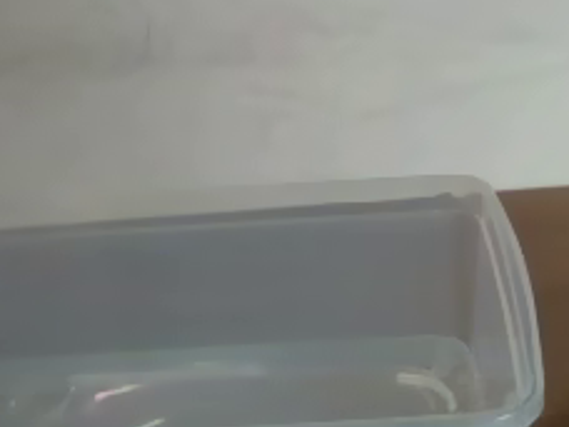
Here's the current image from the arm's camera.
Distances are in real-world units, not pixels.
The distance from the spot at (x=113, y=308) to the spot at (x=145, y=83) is 0.228 metres.
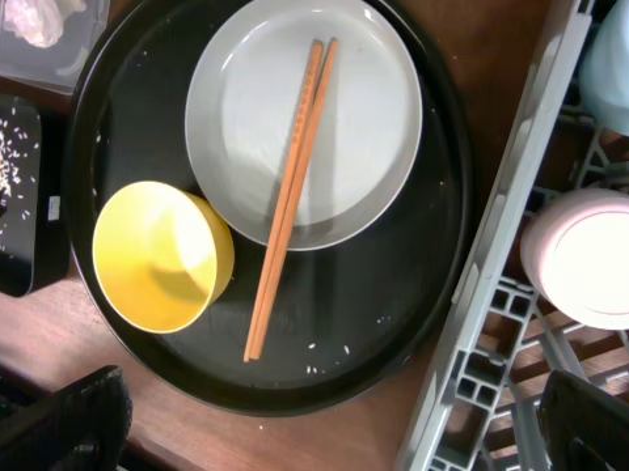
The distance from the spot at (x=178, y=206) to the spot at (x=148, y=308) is 0.090 metres.
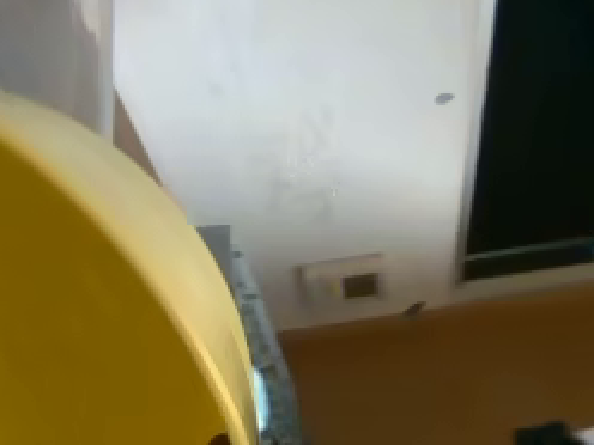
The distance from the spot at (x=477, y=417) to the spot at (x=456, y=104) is 0.556 metres.
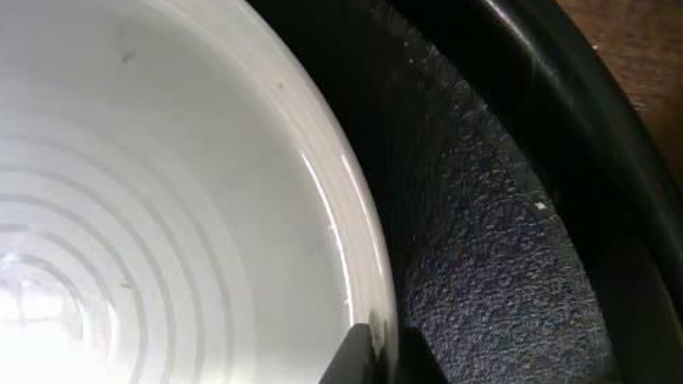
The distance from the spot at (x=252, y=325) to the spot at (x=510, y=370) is 0.059 metres.
